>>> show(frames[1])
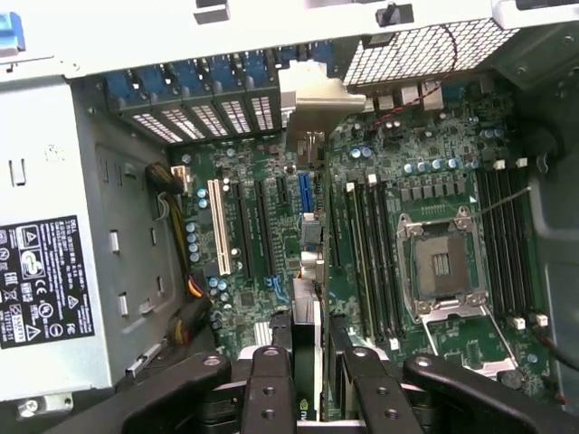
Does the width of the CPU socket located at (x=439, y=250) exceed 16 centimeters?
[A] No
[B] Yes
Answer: [A]
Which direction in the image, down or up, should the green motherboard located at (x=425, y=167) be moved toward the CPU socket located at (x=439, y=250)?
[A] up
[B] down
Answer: [B]
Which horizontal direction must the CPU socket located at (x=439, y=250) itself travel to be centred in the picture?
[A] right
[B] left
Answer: [B]
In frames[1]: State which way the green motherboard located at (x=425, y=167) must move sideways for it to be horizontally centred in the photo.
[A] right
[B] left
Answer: [B]
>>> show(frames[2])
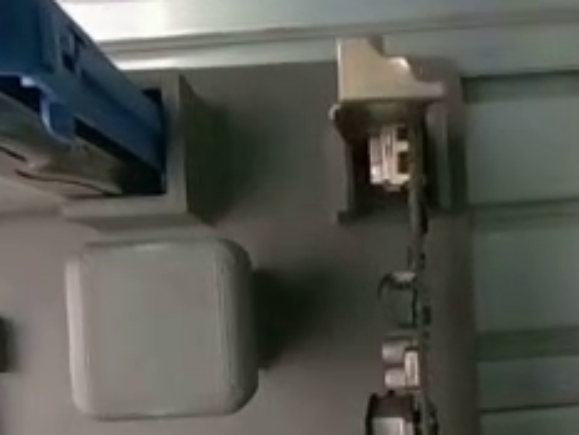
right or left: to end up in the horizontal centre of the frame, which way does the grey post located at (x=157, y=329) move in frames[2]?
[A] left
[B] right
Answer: [B]
